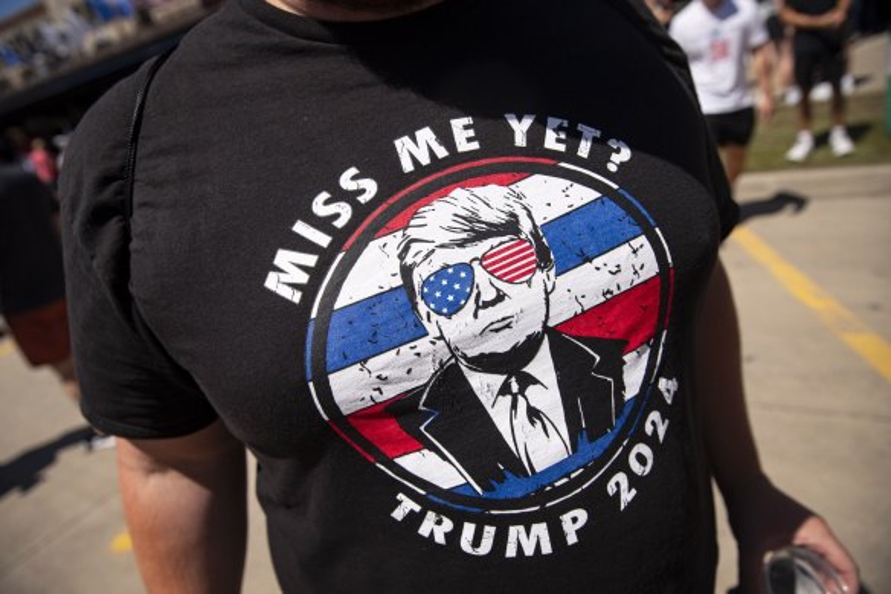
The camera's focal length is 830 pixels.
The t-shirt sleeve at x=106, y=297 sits 62.1 centimeters from the camera.
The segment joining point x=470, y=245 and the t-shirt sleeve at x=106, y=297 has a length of 27.6 centimeters.
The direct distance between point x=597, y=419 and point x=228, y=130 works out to 34.4 centimeters.
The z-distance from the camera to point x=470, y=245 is 60.0 centimeters.
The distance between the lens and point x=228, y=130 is 59.8 centimeters.
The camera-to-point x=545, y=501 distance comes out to 61.5 centimeters.
